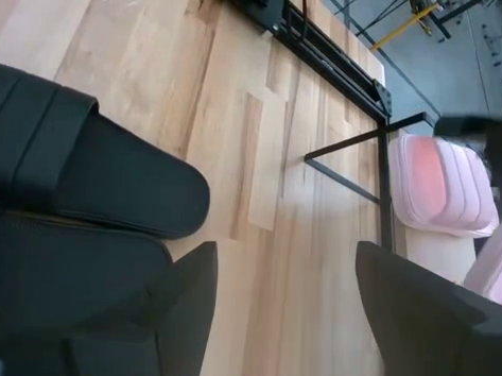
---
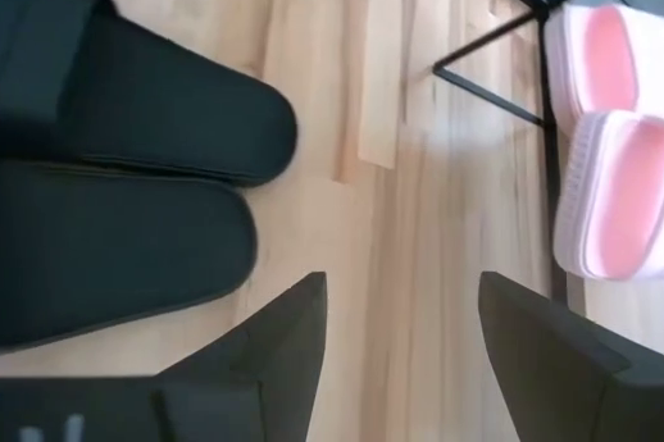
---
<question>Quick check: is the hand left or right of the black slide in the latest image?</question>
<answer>right</answer>
